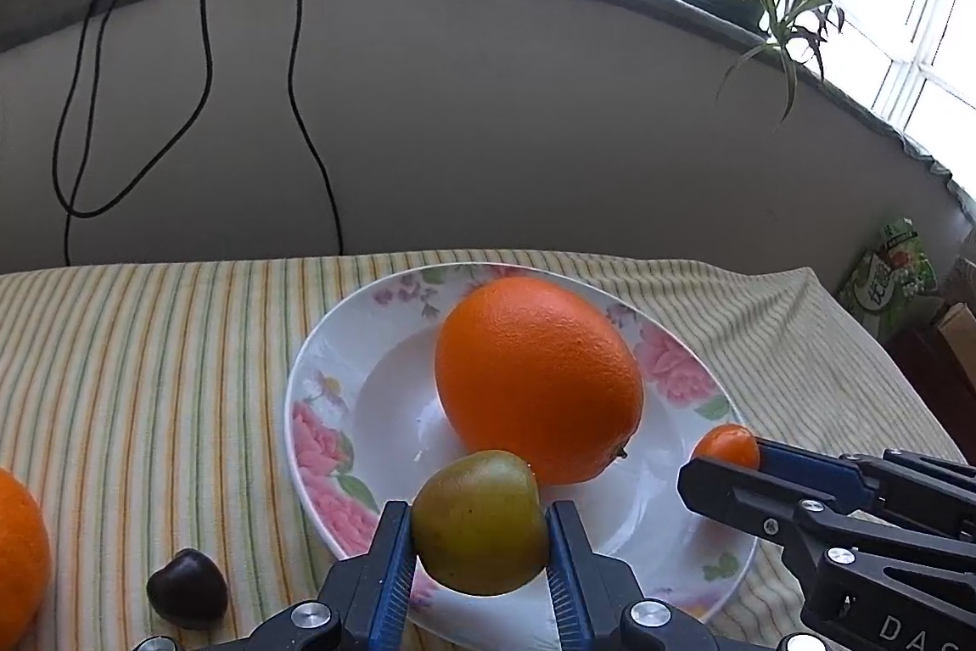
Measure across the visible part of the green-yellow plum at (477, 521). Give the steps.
Physical size ~ 3.2 cm
Edge pixels: (464, 457), (493, 595)
Apparent size = sqrt((493 - 464)**2 + (595 - 457)**2) = 141 px
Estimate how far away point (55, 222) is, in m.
0.304
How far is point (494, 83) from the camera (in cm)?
36.4
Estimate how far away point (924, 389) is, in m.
0.593
